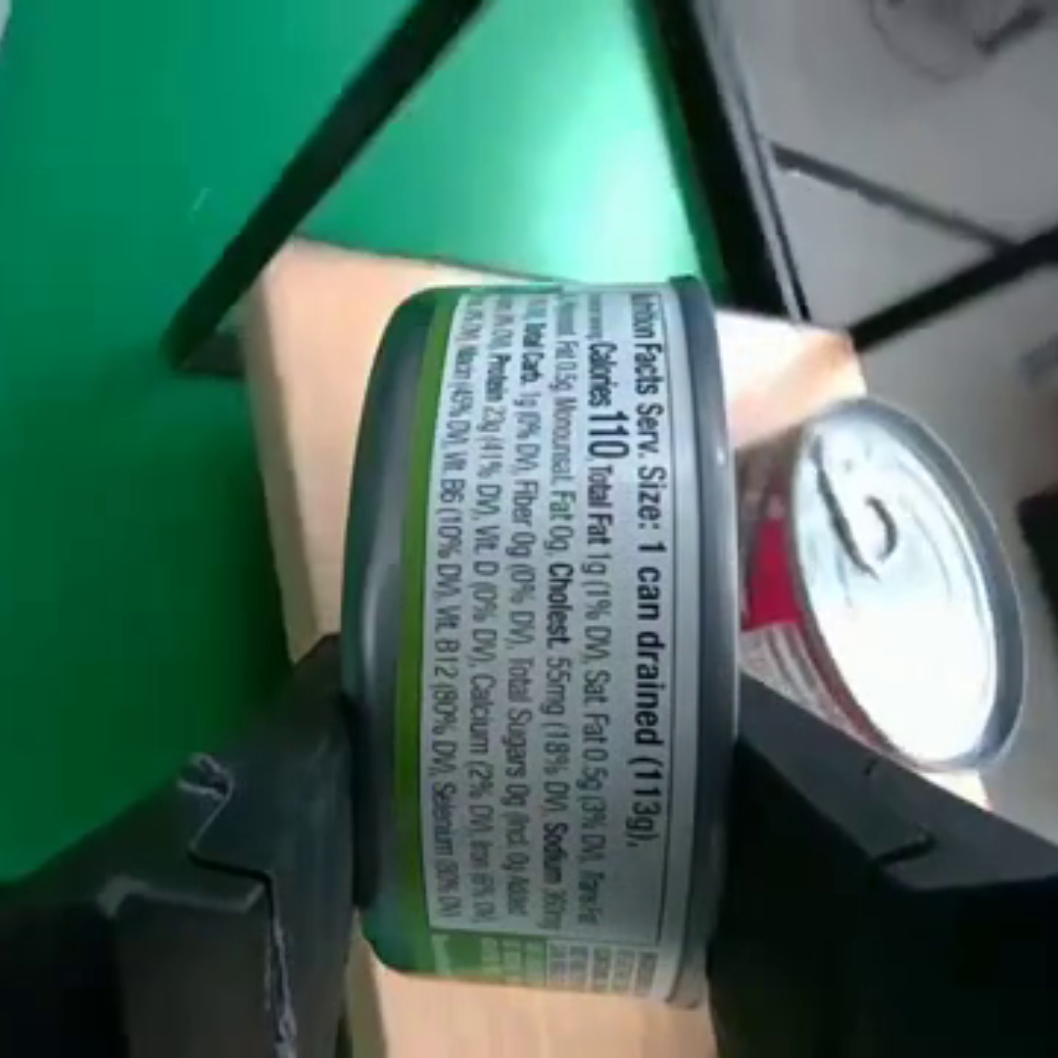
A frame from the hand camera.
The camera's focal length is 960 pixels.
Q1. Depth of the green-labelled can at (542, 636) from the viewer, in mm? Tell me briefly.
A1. From the lens, the green-labelled can at (542, 636) is about 82mm away.

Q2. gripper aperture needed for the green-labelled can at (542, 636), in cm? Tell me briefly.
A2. Edge to edge, the green-labelled can at (542, 636) spans 3.4cm.

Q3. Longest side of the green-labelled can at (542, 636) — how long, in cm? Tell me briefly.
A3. The physical length of the green-labelled can at (542, 636) comes to roughly 7.0cm.

